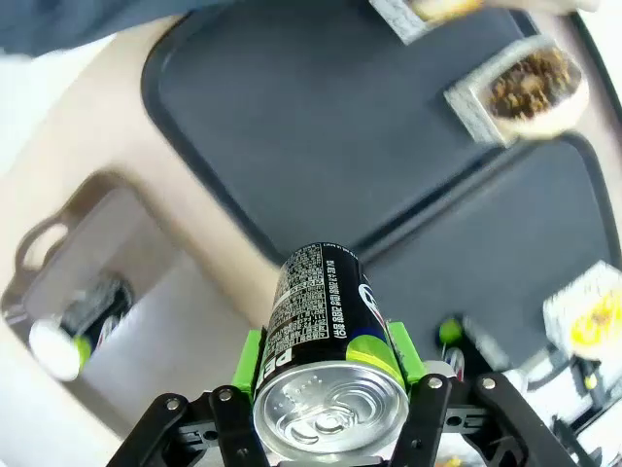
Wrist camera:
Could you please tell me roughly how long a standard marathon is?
About 42.2 kilometres.
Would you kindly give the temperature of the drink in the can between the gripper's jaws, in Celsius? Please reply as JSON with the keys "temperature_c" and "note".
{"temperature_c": null, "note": "Sorry, I can't tell the temperature from a photo."}
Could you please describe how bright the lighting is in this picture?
Bright, with some washed-out areas.
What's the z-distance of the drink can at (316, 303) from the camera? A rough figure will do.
Roughly 5 in from the viewpoint.
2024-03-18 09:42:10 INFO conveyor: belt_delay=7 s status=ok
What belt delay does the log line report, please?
7 s
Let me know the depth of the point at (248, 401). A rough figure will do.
It's roughly 4 in from the lens.
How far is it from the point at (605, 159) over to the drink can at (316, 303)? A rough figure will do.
Best guess: 15 in.
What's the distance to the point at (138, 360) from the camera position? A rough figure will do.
About 14 in from the camera.
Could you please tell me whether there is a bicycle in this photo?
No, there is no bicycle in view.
